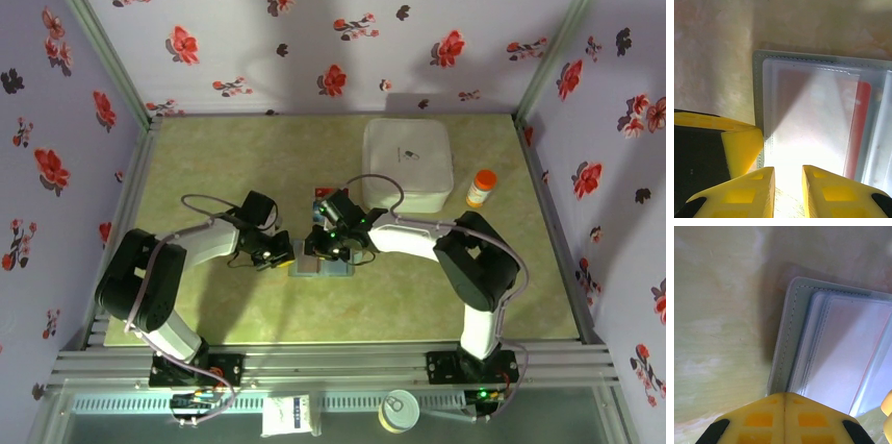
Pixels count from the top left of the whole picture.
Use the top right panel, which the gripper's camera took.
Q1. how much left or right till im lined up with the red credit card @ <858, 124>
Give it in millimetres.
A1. Right 36 millimetres.

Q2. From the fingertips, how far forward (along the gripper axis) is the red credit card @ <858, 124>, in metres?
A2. About 0.014 metres.

